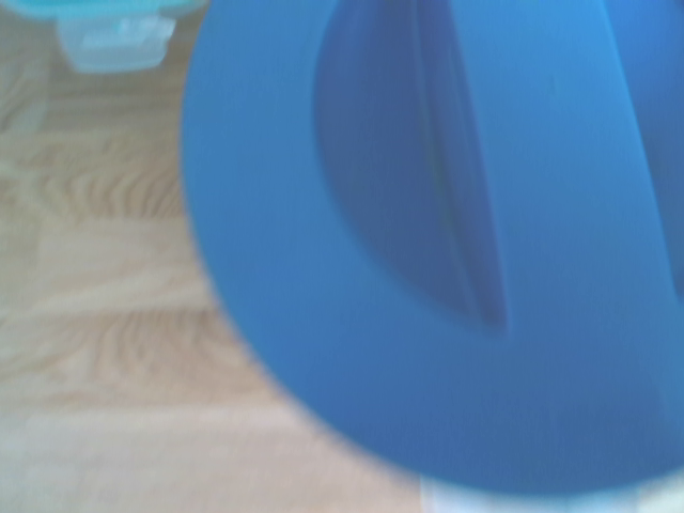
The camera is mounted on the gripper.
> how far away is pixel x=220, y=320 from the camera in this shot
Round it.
0.35m
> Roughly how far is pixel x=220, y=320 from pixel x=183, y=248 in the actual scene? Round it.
0.05m
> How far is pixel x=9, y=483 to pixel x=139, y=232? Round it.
0.15m
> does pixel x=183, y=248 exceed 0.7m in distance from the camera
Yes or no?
no
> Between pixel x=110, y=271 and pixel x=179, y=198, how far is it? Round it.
0.05m
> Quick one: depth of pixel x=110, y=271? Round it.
0.36m
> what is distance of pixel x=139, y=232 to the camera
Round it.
0.36m
